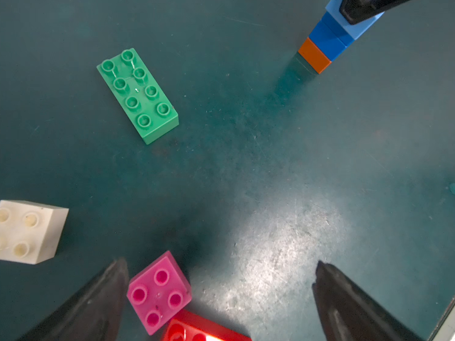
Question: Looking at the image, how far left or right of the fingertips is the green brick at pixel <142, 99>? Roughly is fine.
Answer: 2 in to the left

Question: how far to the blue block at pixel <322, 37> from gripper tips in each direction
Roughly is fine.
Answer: 3 in to the right / 4 in up / 6 in forward

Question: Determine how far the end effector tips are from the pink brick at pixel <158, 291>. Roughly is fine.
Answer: Around 2 in

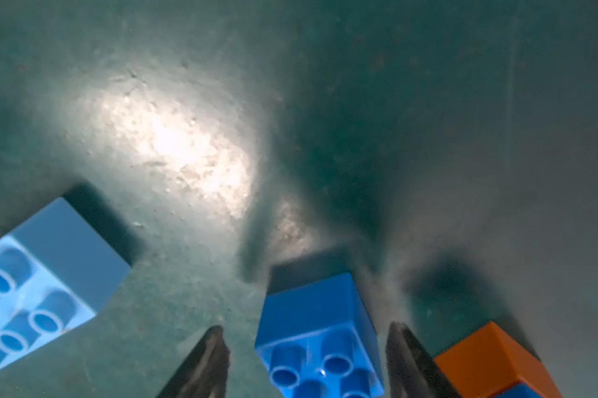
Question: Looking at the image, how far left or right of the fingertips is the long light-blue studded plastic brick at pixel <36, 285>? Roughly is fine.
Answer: 3 in to the left

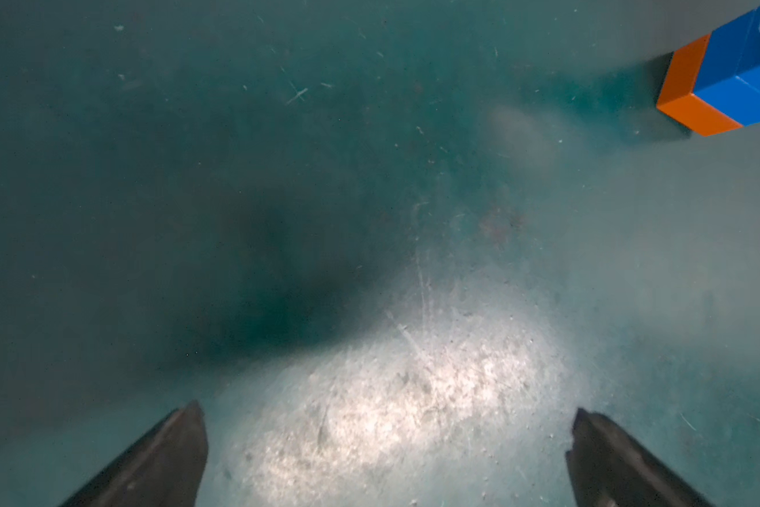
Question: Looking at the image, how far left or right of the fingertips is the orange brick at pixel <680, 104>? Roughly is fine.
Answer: 5 in to the right

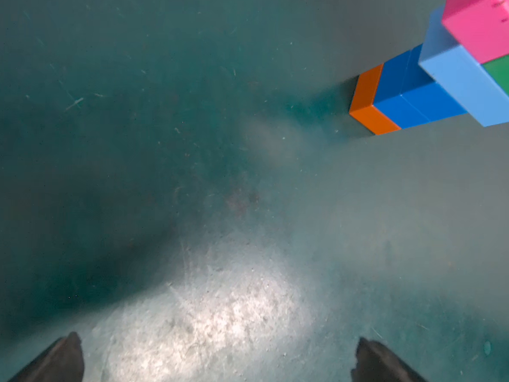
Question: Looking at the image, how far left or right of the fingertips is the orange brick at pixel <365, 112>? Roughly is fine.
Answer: 4 in to the right

